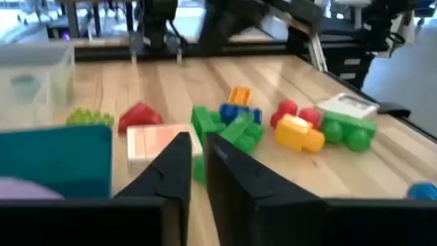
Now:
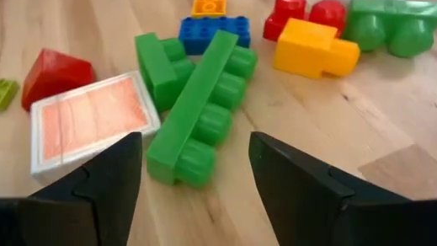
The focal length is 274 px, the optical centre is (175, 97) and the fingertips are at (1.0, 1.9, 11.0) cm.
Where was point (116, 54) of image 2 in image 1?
[175, 113]
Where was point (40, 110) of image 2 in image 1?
[133, 132]
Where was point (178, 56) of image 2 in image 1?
[217, 120]
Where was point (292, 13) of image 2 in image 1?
[288, 111]
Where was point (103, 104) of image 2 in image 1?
[169, 135]
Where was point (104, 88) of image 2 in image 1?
[171, 127]
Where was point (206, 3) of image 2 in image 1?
[237, 98]
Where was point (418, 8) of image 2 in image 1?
[362, 123]
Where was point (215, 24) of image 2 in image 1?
[241, 110]
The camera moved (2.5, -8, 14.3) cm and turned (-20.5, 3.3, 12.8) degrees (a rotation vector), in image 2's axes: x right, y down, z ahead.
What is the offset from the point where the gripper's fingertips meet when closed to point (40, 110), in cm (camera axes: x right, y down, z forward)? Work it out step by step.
Same point in image 1: (133, 132)
Lens distortion: small
With the camera's turn undone = (133, 132) rotated by (20.5, -3.3, -12.8) degrees = (114, 44)
Shift in x = 114 − 40 = 74 px
Pixels from centre = 114 − 175 = -61 px
Depth = (focal length × move right − pixels from centre × move ahead) / shift = (274 × 2.5 − (-61) × 14.3) / 74 = (685 − (-872.3)) / 74 = 1557.3 / 74 = 21.0 cm
Right of the camera = (x − centre x) × depth / focal length = (40 − 175) × 21.0 / 274 = -10.3 cm
Down from the camera = (y − centre y) × depth / focal length = (110 − 97) × 21.0 / 274 = 1.0 cm
From the fingertips = (right, down, depth) − fingertips = (-10.3, 1.0, 21.0) − (1.0, 1.9, 11.0) = (-11.3, -0.9, 10.0) cm
Would the fingertips close on that exact spot? no
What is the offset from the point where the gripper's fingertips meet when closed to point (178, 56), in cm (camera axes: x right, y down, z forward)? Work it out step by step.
Same point in image 1: (217, 120)
Lens distortion: small
With the camera's turn undone = (217, 120) rotated by (20.5, -3.3, -12.8) degrees = (195, 12)
Shift in y = 12 − 56 = -44 px
Pixels from centre = 12 − 97 = -85 px
Depth = (focal length × move down − pixels from centre × move ahead) / shift = (274 × (-8) − (-85) × 14.3) / (-44) = (-2192 − (-1215.5)) / (-44) = -976.5 / (-44) = 22.2 cm
Right of the camera = (x − centre x) × depth / focal length = (178 − 175) × 22.2 / 274 = 0.2 cm
Down from the camera = (y − centre y) × depth / focal length = (56 − 97) × 22.2 / 274 = -3.3 cm
From the fingertips = (right, down, depth) − fingertips = (0.2, -3.3, 22.2) − (1.0, 1.9, 11.0) = (-0.8, -5.2, 11.2) cm
Would the fingertips close on that exact spot? no
